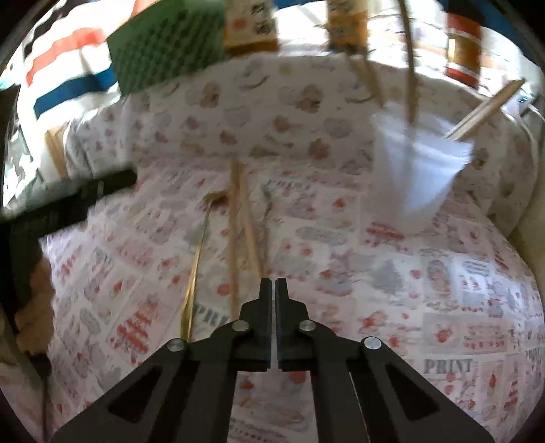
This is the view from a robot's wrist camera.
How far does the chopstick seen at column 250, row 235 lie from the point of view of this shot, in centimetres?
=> 19.1 cm.
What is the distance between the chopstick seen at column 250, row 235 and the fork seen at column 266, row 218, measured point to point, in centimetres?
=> 2.6 cm.
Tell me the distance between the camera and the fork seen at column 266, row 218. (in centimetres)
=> 20.5 cm.
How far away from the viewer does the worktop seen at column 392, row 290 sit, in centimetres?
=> 14.0 cm.
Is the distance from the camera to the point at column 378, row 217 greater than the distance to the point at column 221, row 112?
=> No.
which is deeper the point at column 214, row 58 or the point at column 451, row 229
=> The point at column 214, row 58.
